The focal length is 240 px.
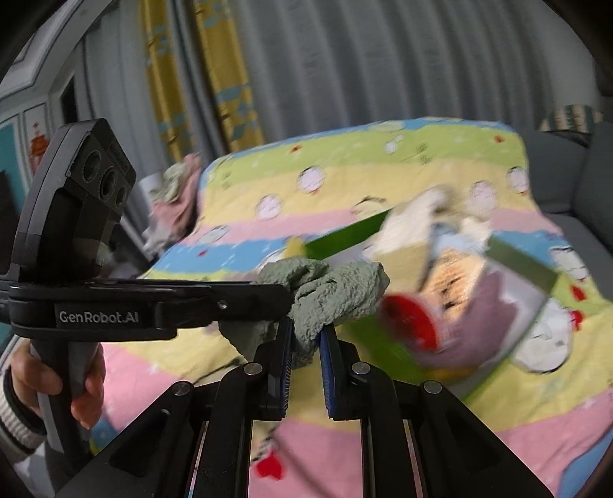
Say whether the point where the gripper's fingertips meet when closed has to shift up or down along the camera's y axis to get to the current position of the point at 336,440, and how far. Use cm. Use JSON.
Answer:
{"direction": "down", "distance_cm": 11.5}

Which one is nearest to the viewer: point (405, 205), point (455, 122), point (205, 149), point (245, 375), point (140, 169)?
point (245, 375)

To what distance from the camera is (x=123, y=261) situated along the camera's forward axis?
5.907 feet

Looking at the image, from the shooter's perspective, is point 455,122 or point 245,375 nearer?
point 245,375

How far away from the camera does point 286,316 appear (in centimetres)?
12.1

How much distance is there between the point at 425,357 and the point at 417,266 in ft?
0.301

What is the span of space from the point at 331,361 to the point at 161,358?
1.053ft

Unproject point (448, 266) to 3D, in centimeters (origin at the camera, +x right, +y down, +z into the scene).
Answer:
(13.5, 0.4, 19.2)

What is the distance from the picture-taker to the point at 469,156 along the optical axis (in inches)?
16.76

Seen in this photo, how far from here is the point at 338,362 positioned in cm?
8.5

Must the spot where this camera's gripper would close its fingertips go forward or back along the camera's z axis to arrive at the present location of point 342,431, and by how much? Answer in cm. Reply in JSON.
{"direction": "forward", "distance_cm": 3.6}

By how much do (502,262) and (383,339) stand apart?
0.193 m

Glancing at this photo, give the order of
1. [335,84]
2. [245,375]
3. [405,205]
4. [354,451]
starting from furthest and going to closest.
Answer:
[335,84] → [405,205] → [354,451] → [245,375]

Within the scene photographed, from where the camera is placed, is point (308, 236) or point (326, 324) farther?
point (308, 236)

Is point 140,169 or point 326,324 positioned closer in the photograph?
point 326,324

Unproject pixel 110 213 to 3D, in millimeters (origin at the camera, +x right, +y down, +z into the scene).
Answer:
(-122, -31, 110)

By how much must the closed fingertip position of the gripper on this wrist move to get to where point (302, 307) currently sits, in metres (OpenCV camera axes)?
(-0.002, -0.014, -0.010)

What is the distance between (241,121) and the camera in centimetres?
95.0

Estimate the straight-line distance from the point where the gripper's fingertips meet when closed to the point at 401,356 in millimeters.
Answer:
78

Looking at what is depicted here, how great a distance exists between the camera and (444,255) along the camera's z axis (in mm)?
201

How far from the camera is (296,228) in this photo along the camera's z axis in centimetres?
53.6

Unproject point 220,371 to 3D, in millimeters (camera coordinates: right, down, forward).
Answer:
(-102, 133, 254)

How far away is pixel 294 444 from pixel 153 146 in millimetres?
1501

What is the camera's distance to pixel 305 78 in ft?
2.530

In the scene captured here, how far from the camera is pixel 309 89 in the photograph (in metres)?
0.795

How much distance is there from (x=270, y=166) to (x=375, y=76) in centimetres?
63.1

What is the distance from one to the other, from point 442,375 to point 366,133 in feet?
1.937
